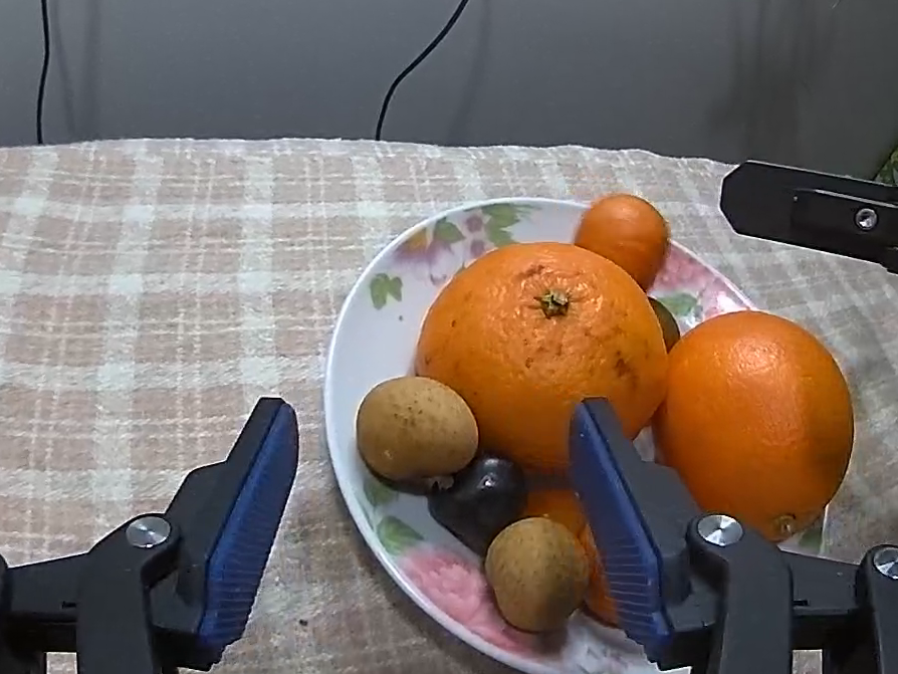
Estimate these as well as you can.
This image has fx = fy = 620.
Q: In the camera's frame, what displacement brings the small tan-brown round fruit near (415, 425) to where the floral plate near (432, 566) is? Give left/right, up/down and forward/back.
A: right: 4 millimetres; down: 36 millimetres; back: 5 millimetres
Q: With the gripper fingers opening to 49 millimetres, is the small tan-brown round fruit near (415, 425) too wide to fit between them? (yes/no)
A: no
